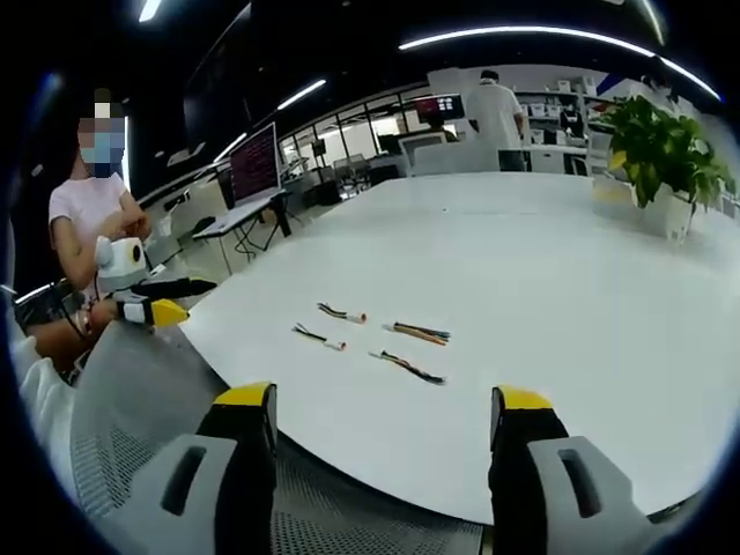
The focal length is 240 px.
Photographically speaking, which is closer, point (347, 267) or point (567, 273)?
point (567, 273)

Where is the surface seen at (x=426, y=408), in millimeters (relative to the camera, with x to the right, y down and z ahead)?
(42, 112, 191)

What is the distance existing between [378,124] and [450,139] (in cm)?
333.9

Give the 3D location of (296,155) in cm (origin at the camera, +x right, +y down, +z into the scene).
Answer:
(-195.2, -300.5, 505.2)

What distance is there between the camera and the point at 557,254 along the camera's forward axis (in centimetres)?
32.0

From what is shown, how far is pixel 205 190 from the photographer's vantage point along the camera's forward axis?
14.280 ft

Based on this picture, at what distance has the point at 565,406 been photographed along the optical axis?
0.142 meters

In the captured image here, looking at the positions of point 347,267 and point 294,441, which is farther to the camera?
point 347,267

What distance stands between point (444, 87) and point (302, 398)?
5.658 m

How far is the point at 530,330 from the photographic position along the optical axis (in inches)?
8.88

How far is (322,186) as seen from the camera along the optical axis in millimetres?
4673

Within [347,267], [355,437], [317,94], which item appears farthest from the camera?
[317,94]

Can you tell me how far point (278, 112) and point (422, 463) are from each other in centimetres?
618.9

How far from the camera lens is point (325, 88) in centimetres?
411.0

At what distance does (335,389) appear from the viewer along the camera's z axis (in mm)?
232

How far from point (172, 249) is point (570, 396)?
5.796m

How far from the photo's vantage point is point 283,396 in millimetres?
236
